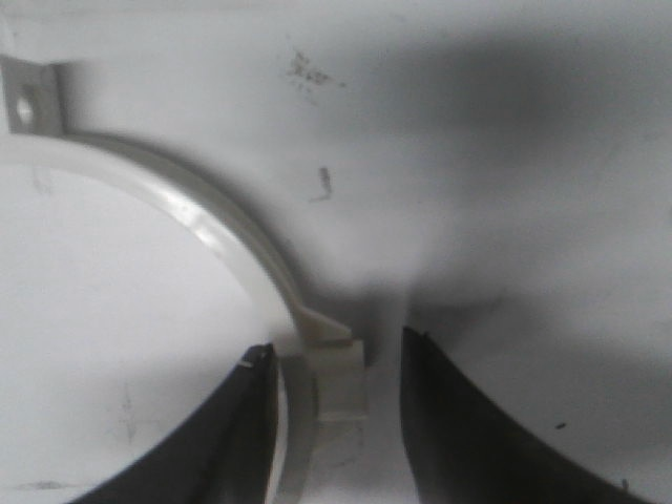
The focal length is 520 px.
Input: Looking at this photo, what's the depth of point x=604, y=305? Tell me briefly.
Output: That's 0.135m.
Input: In this picture, how far from the camera is point x=313, y=428? Tell me briefly.
Output: The camera is 0.123m from point x=313, y=428.
Input: Could you work out the distance between point x=604, y=305 and point x=494, y=184? Tell me briefly.
Output: Roughly 0.043m.
Input: the depth at point x=284, y=333? Tell me briefly.
Output: Close to 0.118m.
Input: What distance is point x=610, y=264 from the camera at? Tell me briefly.
Output: Approximately 0.134m.
Input: So how far is point x=610, y=264 from point x=284, y=333? Tell me briefly.
Output: Estimated: 0.085m.
